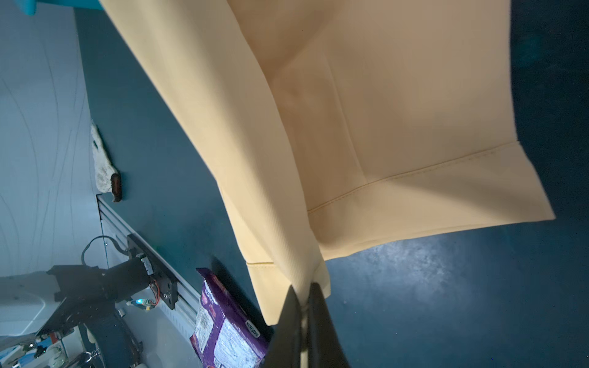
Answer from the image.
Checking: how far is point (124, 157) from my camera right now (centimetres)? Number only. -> 43.2
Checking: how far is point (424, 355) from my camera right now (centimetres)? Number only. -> 15.8
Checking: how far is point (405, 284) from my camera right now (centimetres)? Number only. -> 15.7
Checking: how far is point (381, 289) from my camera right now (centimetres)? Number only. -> 16.8
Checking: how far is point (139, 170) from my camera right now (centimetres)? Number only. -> 40.0
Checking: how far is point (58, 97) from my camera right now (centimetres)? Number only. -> 47.4
